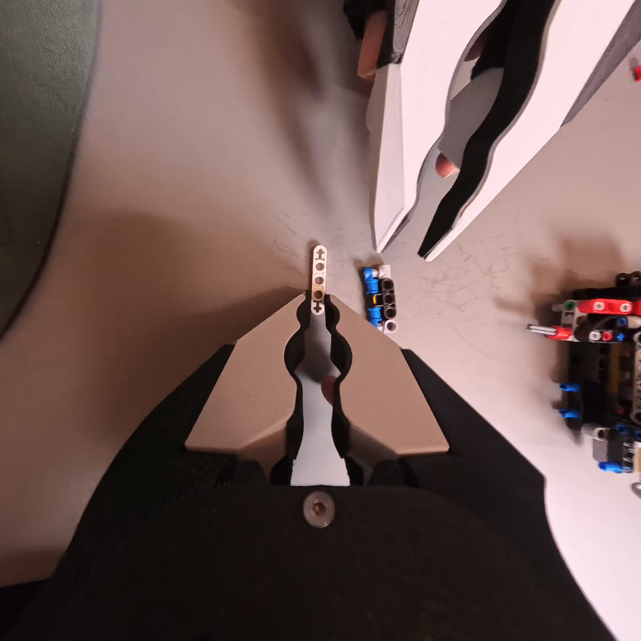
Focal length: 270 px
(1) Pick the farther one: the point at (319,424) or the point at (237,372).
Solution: point at (319,424)
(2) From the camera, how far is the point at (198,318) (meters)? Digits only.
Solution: 0.150
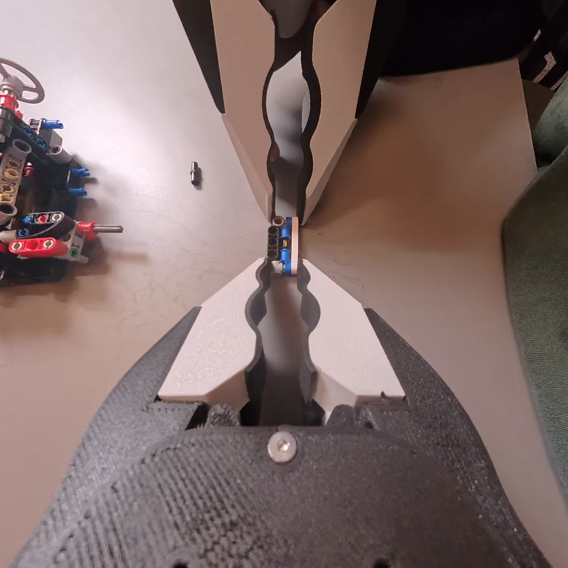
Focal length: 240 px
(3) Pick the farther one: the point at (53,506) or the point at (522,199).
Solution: point at (522,199)
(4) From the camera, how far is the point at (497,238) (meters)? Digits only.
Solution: 0.166
